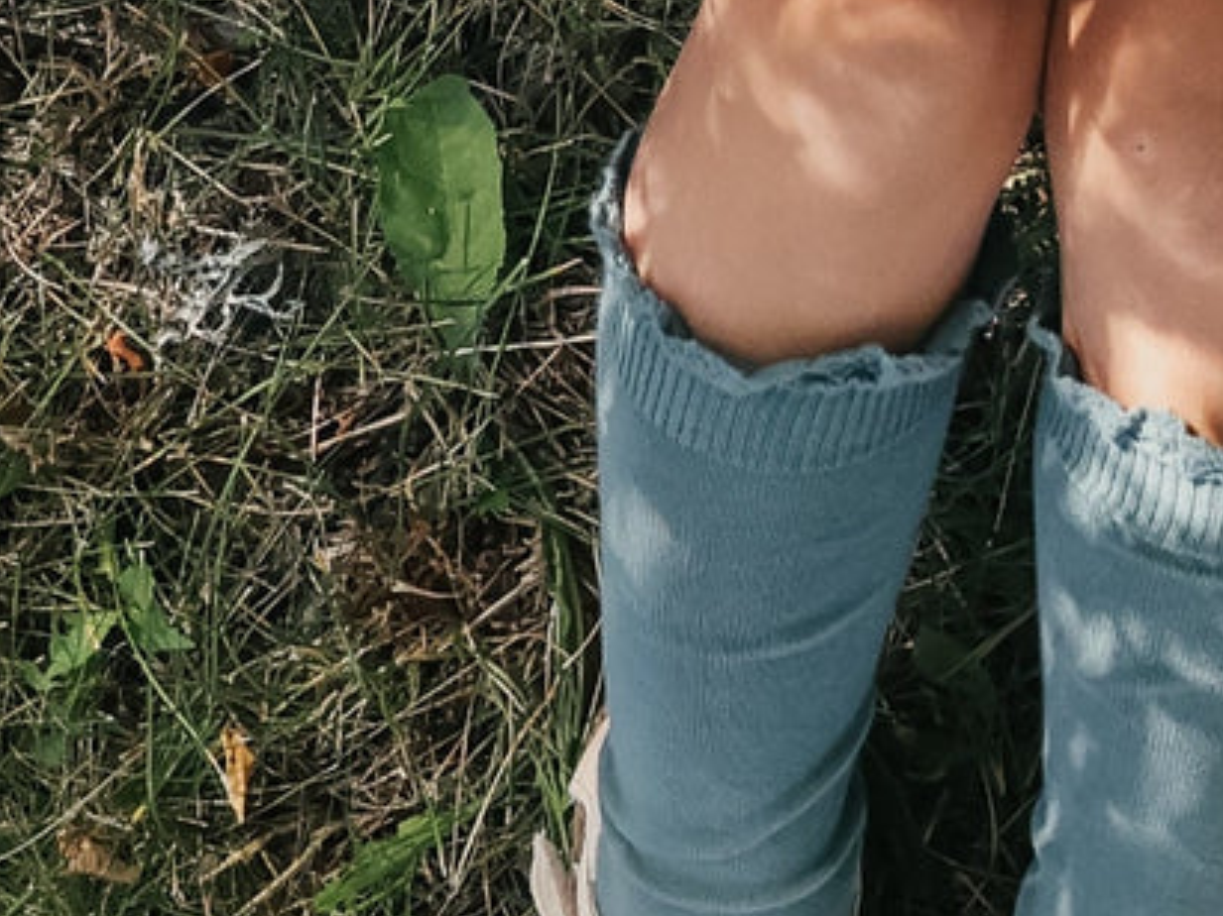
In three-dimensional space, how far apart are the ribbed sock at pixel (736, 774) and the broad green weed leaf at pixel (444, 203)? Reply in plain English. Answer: Measured point to point, the ribbed sock at pixel (736, 774) and the broad green weed leaf at pixel (444, 203) are 7.3in apart.
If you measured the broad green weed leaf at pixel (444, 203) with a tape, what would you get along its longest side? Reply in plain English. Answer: End to end, the broad green weed leaf at pixel (444, 203) spans about 2.3in.
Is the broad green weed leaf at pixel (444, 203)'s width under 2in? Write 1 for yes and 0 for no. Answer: 1
